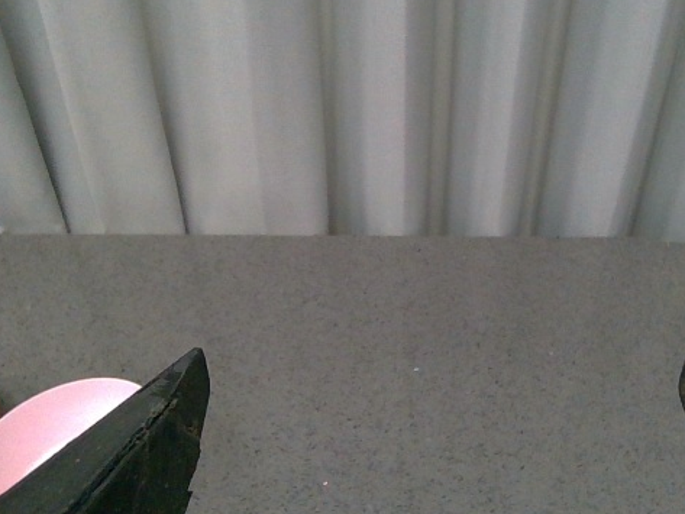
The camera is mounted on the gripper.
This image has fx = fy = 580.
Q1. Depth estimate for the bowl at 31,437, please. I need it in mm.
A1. ~423mm.

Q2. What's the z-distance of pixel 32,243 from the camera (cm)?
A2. ~70.7cm.

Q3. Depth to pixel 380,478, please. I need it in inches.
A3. ~16.4in.

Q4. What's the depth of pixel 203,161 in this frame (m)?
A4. ~0.668m.

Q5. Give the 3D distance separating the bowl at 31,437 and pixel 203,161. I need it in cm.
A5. ~34.5cm.

